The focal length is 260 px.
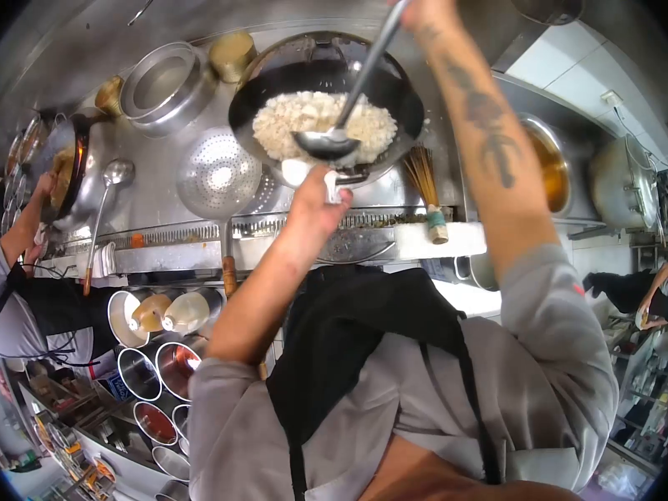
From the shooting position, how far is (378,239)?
65.9 cm

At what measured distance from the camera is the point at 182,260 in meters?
0.646

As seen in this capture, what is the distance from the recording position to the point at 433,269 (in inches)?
50.98

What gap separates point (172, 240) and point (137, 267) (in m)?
0.152

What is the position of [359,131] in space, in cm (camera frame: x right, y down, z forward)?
(5.9, -27.6, 54.6)

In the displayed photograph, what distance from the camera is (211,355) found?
0.314 metres

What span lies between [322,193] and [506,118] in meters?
0.261

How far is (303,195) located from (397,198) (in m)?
0.477

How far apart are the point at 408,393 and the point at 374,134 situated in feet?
1.694

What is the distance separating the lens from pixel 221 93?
0.712 metres

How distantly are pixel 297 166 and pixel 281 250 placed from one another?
0.140 metres

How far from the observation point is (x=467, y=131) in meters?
0.237

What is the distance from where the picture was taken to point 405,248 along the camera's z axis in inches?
25.57

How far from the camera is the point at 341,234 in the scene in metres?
0.651

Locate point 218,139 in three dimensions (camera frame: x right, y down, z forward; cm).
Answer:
(-32.9, -31.8, 63.1)

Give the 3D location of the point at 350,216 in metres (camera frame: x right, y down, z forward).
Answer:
(0.048, -0.098, 0.743)

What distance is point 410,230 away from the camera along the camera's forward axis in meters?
0.657

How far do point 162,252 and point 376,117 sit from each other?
2.304 feet
